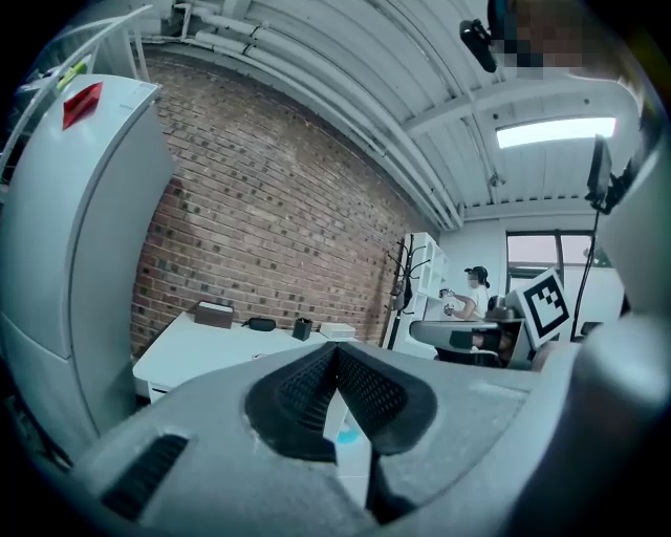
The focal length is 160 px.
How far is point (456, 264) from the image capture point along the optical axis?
2333 millimetres

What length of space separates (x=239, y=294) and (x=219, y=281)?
14.1 centimetres

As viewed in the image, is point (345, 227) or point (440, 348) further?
point (345, 227)

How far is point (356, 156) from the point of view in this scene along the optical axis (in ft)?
4.636

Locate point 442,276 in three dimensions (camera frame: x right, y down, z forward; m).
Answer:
(1.566, 0.165, 2.048)

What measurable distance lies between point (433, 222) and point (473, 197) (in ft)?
2.737

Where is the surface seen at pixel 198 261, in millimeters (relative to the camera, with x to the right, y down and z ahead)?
(-771, -19, 730)

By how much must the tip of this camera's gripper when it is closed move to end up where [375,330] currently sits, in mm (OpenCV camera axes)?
(433, 668, 1519)

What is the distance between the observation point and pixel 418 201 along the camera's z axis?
211.4 centimetres

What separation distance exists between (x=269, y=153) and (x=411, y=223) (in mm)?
1879

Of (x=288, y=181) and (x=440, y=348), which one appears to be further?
(x=288, y=181)

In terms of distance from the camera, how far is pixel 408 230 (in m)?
1.974

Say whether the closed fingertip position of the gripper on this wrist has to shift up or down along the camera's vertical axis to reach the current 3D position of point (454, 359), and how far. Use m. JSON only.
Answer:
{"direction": "down", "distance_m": 0.061}

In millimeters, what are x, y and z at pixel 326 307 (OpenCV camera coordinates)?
(-72, 346, 1249)

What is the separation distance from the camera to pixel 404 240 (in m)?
1.909

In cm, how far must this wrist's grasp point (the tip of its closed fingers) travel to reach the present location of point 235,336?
83.1

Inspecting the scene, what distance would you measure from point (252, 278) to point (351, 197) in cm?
107.0

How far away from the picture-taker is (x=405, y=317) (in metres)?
1.493

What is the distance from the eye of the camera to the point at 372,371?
70mm

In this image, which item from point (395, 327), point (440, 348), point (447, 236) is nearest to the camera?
point (440, 348)

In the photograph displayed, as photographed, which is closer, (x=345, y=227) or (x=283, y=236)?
(x=283, y=236)

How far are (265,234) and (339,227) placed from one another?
1.968 feet

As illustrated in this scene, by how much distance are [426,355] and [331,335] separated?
3.094 feet

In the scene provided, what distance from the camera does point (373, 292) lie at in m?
1.583

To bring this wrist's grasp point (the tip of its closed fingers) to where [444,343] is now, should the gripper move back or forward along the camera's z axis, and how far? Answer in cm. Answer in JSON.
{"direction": "forward", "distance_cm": 3.5}

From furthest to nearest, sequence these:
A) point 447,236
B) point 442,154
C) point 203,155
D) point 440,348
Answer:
1. point 447,236
2. point 442,154
3. point 203,155
4. point 440,348

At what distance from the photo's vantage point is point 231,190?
0.811 m
